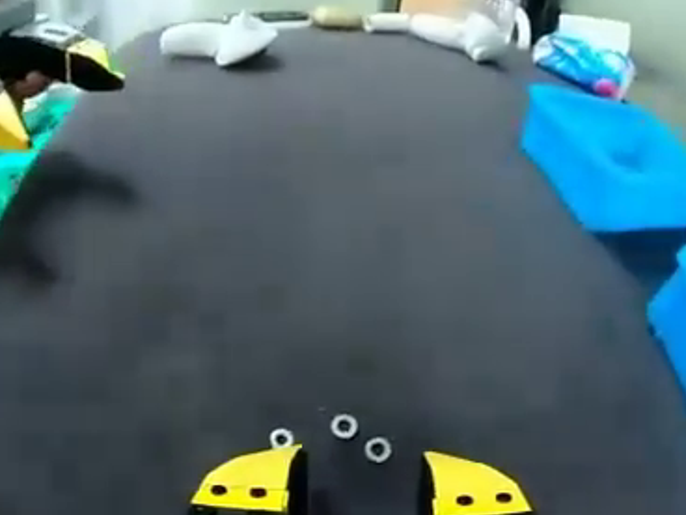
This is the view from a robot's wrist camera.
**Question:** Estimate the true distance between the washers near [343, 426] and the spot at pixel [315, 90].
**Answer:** 0.280 m.

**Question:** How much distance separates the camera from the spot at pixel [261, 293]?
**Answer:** 0.182 m.

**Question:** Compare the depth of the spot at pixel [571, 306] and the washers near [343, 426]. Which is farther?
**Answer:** The spot at pixel [571, 306].

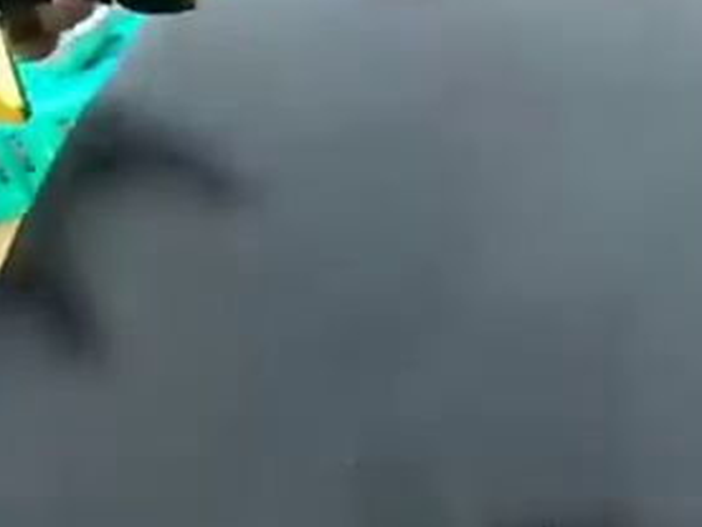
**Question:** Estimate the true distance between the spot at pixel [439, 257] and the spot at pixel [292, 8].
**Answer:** 0.209 m.

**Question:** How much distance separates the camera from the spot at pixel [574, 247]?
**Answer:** 0.166 m.

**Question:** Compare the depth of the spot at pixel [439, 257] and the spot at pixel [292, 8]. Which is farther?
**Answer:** The spot at pixel [292, 8].

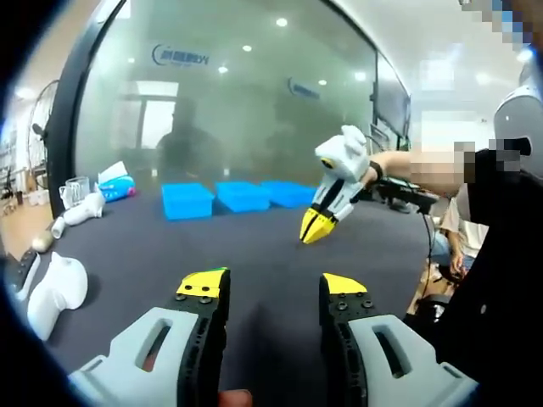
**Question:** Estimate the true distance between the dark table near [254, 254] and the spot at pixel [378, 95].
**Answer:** 0.886 m.

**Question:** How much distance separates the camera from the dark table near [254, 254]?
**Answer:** 0.278 m.

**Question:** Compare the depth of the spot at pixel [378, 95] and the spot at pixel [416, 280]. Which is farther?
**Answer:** The spot at pixel [378, 95].

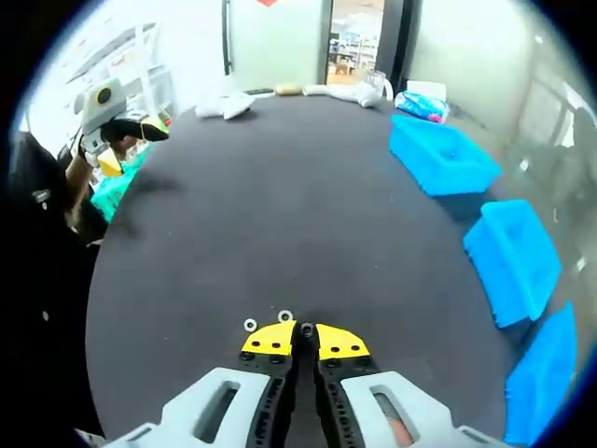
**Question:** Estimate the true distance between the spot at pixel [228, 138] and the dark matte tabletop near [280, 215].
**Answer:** 0.184 m.

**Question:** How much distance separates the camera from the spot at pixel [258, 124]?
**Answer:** 0.294 m.

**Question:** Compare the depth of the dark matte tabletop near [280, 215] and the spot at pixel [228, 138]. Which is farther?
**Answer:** The spot at pixel [228, 138].

